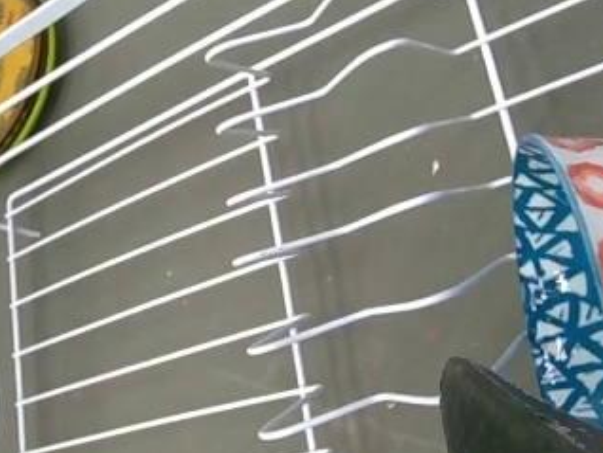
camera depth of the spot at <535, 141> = 20.3 cm.
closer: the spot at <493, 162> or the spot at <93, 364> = The spot at <493, 162>.
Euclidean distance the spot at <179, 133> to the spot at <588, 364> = 30.2 cm.
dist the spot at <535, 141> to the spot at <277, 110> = 20.6 cm.
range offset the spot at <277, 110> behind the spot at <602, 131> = 8.7 cm.
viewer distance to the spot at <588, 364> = 16.9 cm.
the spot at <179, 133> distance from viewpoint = 42.6 cm.
